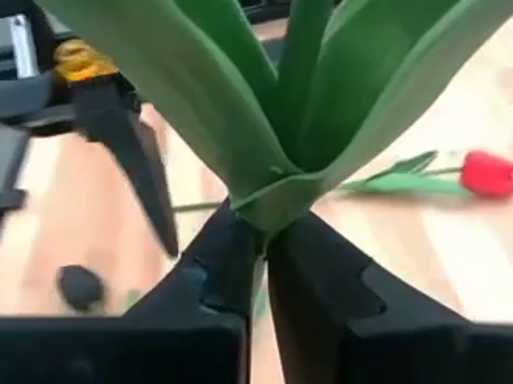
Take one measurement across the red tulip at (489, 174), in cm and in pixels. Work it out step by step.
Physical size: about 3.5 cm
Edge pixels: (483, 195), (495, 157)
Size in the image = sqrt((495 - 483)^2 + (195 - 157)^2) = 40 px
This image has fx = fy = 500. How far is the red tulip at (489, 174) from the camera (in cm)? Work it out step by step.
Distance = focal length * physical size / size in the image = 500 * 3.5 / 40 = 43.8 cm
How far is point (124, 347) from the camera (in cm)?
3.5
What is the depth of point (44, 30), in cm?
72.3
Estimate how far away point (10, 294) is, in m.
0.474
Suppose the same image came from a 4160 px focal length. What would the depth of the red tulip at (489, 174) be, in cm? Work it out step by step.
Distance = focal length * physical size / size in the image = 4160 * 3.5 / 40 = 364.0 cm
